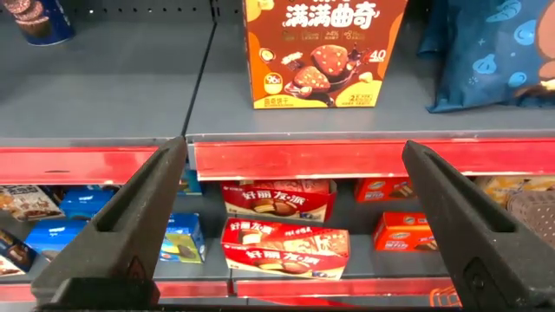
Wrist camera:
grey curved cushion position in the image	No grey curved cushion in this image
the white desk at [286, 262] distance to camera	White desk not found
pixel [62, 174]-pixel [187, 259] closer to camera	Pixel [62, 174]
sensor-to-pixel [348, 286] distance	58.3 cm
